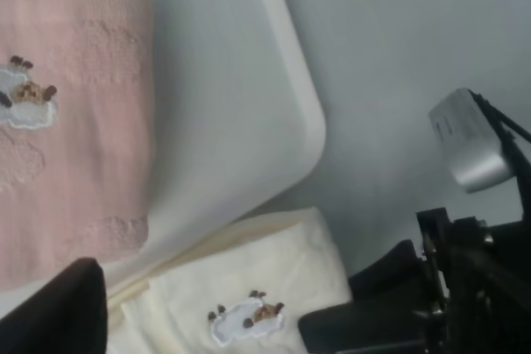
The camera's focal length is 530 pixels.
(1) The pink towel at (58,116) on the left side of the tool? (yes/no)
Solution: Yes.
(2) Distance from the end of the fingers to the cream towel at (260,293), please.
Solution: Looks like 18.7 cm.
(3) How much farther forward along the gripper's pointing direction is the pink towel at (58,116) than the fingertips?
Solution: That'd be 10.2 cm.
